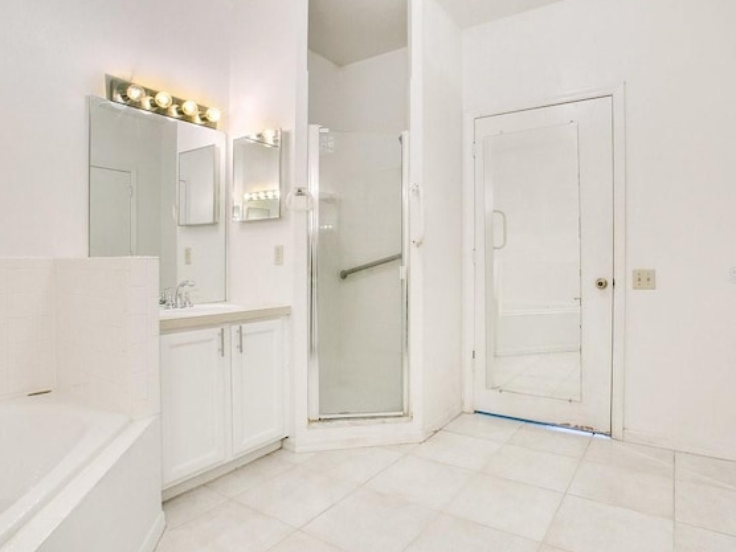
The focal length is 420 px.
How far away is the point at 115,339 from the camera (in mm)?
1653

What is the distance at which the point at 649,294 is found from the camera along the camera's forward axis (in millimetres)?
2352

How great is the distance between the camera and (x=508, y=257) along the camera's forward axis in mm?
2837

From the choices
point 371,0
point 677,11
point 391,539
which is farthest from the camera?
point 371,0

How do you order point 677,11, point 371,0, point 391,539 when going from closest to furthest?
1. point 391,539
2. point 677,11
3. point 371,0

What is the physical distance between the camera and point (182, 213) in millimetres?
2462

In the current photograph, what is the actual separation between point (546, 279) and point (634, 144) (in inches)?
37.0

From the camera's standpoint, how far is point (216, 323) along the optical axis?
2021 millimetres

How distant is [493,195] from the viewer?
2.88 metres

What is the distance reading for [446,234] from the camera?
110 inches

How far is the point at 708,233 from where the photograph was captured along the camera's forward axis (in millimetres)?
2186

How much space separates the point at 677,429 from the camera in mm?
2277

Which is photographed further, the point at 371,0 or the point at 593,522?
the point at 371,0

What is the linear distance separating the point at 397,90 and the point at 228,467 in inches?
111

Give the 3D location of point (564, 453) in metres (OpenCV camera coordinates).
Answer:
(1.09, 0.98, 2.29)

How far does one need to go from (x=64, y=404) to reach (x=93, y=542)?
2.49 feet

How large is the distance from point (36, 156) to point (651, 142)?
3.11m

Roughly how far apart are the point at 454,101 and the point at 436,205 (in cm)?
81

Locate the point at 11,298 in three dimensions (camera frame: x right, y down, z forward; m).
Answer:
(-1.48, 0.09, 1.82)

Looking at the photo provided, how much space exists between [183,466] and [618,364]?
94.0 inches

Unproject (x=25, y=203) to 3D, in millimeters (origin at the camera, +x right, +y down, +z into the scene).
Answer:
(-1459, -312, 1862)

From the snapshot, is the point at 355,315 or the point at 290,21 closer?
the point at 290,21
